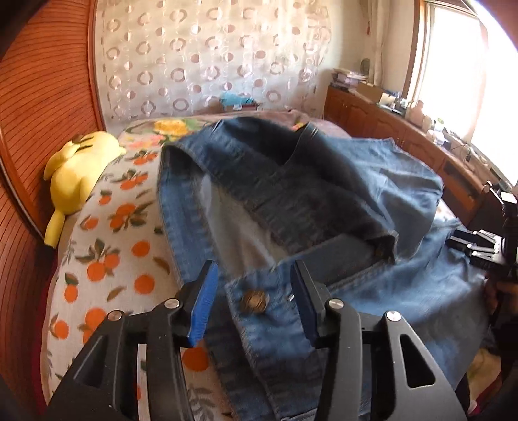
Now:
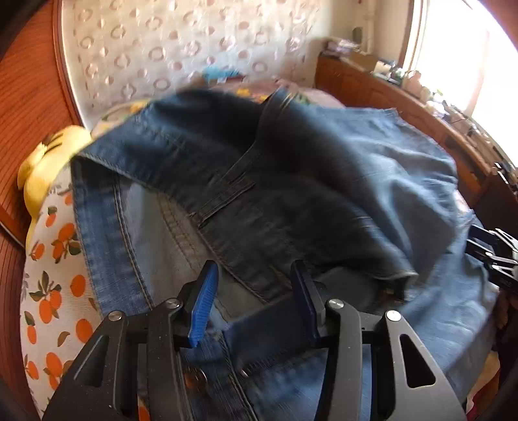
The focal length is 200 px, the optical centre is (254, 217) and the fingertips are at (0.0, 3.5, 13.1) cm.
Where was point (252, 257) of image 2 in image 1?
[290, 229]
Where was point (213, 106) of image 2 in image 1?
[260, 129]
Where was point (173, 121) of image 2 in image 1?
[236, 136]
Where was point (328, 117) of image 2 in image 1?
[337, 145]
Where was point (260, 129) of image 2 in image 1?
[296, 149]
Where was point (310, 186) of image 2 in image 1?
[328, 187]
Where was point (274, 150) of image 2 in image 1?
[304, 165]
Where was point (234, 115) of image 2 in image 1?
[276, 137]
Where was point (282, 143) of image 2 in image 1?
[310, 160]
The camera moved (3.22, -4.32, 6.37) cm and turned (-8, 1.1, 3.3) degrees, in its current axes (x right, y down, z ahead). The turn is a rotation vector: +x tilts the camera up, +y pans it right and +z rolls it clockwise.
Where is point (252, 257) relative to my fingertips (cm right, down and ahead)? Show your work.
Same point in image 1: (290, 229)
Lens distortion: small
Corrected for the turn = (290, 229) rotated by (8, -1.1, -3.3) degrees = (286, 199)
Disparity in y = 199 − 257 = -58 px
Pixels from centre = 199 − 217 = -18 px
Depth = (focal length × move down − pixels from centre × move ahead) / disparity = (200 × (-4.32) − (-18) × 6.37) / (-58) = (-864 − (-114.66)) / (-58) = -749.34 / (-58) = 12.9 cm
Right of the camera = (x − centre x) × depth / focal length = (252 − 254) × 12.9 / 200 = -0.1 cm
Down from the camera = (y − centre y) × depth / focal length = (257 − 217) × 12.9 / 200 = 2.6 cm
From the fingertips = (right, down, depth) − fingertips = (-0.1, 2.6, 12.9) − (0.0, 3.5, 13.1) = (-0.1, -0.9, -0.2) cm
Between the fingers? yes
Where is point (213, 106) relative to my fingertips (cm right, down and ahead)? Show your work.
Same point in image 1: (260, 129)
Lens distortion: too large to triangulate
Depth ≈ 14.3 cm
Right of the camera ≈ -3.3 cm
Down from the camera ≈ -9.1 cm
From the fingertips = (right, down, depth) − fingertips = (-3.3, -9.1, 14.3) − (0.0, 3.5, 13.1) = (-3.3, -12.6, 1.2) cm
Between the fingers? no
